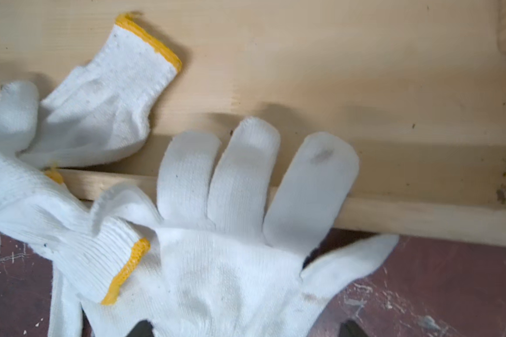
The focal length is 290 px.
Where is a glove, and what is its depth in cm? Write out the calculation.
Position in the image: (246, 301)
Endpoints: (157, 202), (321, 311)
Span in the image = sqrt((321 - 157)^2 + (311 - 202)^2) = 197 px
Real span ≈ 12.1 cm
Depth = focal length * real span / span in the image = 290 * 12.1 / 197 = 17.8 cm
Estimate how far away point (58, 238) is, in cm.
19.6
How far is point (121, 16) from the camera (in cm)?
22.8
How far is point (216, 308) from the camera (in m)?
0.19
